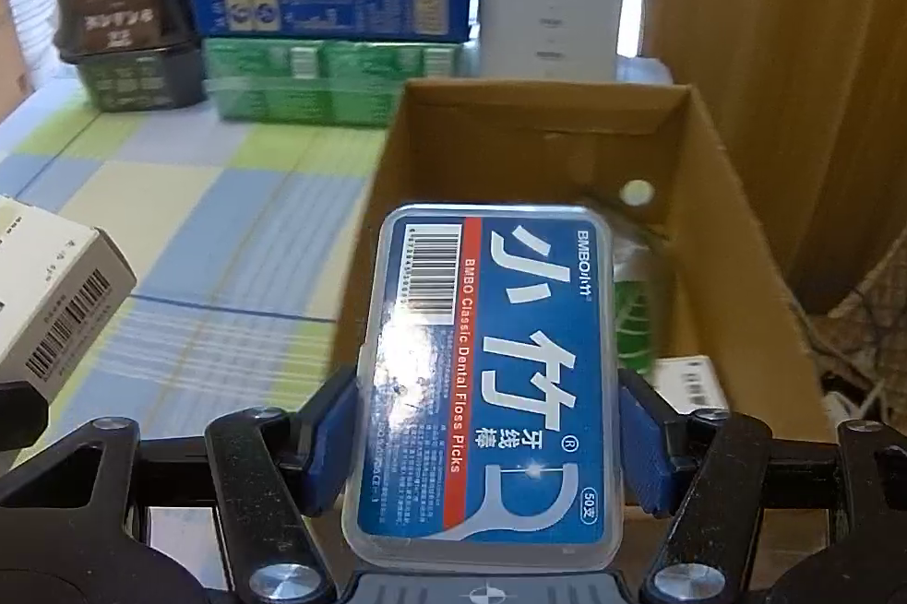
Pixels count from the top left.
Judged by distance to the camera, the white carton near (29, 285) versus the blue label near (485, 443) is farther.
If the white carton near (29, 285) were picked up and set down at the blue label near (485, 443), it would have traveled across the image to the right.
The horizontal direction the white carton near (29, 285) must move in the image to reach the brown box near (465, 139) is right.
toward the white carton near (29, 285), the camera-relative depth direction for the brown box near (465, 139): closer
The vertical direction in the picture that takes the brown box near (465, 139) to the blue label near (485, 443) is down.
The vertical direction in the picture that takes the white carton near (29, 285) to the brown box near (465, 139) is up.
